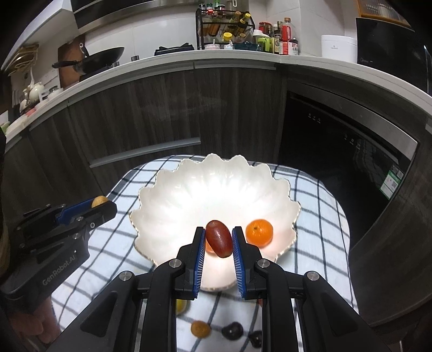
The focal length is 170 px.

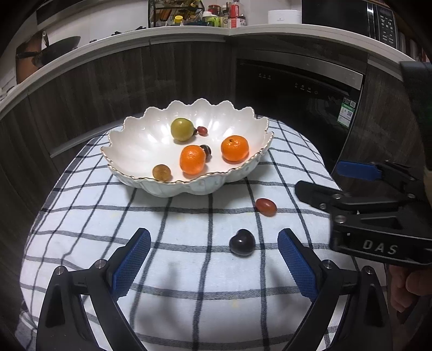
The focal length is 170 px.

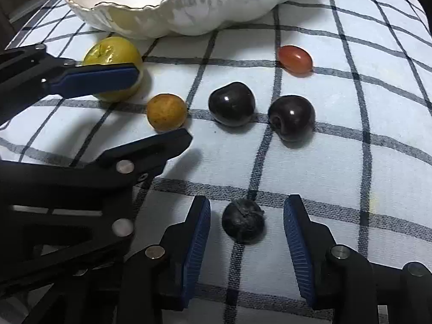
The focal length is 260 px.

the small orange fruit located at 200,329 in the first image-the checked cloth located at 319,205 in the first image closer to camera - The small orange fruit
